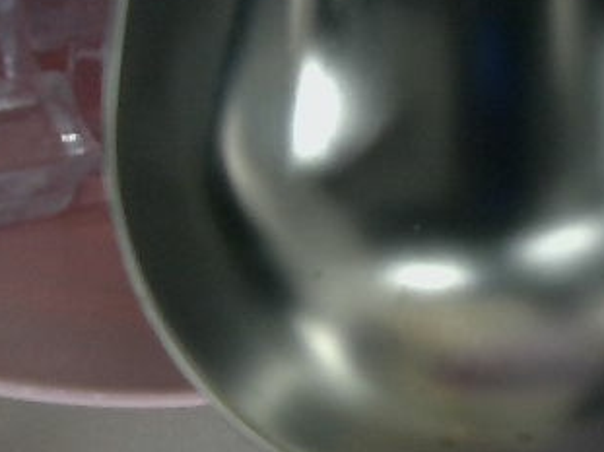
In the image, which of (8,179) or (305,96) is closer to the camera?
(305,96)

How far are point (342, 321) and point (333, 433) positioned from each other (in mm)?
16

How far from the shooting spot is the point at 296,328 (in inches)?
5.21

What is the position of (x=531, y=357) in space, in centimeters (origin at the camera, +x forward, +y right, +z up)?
(13.0, 3.4, -2.0)

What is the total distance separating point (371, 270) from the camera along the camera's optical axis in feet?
0.443

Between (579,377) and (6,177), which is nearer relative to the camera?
(579,377)

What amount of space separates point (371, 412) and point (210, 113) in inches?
1.91

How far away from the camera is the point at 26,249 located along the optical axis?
0.551 feet

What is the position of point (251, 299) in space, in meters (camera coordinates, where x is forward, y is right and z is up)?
(0.132, -0.007, -0.011)

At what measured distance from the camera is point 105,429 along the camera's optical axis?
0.947 feet

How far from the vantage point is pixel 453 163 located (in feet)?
0.449

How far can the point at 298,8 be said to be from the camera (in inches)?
5.35

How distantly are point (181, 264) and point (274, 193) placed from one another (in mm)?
18

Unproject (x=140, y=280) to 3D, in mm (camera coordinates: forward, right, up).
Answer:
(131, -22, -8)

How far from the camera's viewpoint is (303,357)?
5.16 inches

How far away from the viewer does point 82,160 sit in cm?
16.6

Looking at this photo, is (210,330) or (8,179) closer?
(210,330)

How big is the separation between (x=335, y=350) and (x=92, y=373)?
0.155 ft

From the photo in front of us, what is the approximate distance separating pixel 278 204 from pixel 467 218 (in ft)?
0.094

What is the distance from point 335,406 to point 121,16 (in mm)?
69

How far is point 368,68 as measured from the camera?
13.8 centimetres
